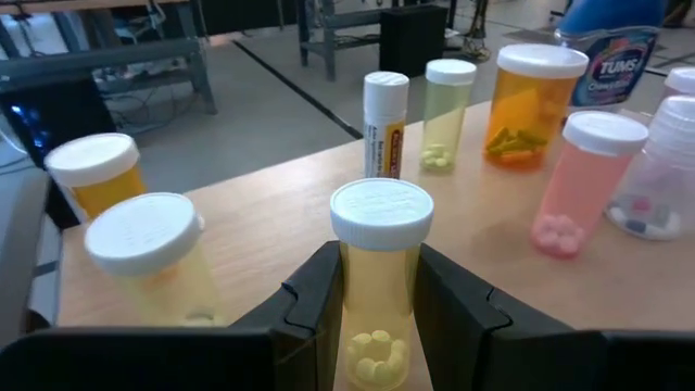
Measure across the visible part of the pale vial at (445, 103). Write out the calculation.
Actual size ~ 6.8 cm
Opposite edges: (434, 173), (453, 58)
Size in pixels = sqrt((453 - 434)**2 + (173 - 58)**2) = 117 px
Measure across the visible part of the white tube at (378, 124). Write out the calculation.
Actual size ~ 1.7 cm
Opposite edges: (364, 123), (404, 127)
Size in pixels = sqrt((404 - 364)**2 + (127 - 123)**2) = 40 px
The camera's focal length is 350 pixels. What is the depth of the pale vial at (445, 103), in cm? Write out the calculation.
Depth = focal length * actual size / size in pixels = 350 * 6.8 / 117 = 20.3 cm
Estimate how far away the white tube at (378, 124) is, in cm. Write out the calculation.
Depth = focal length * actual size / size in pixels = 350 * 1.7 / 40 = 14.9 cm
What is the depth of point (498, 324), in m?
0.061
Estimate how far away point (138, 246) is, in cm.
8.6
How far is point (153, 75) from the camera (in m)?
2.645
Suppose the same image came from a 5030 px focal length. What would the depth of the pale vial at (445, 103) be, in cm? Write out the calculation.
Depth = focal length * actual size / size in pixels = 5030 * 6.8 / 117 = 292.3 cm
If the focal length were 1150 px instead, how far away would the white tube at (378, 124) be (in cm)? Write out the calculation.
Depth = focal length * actual size / size in pixels = 1150 * 1.7 / 40 = 48.9 cm
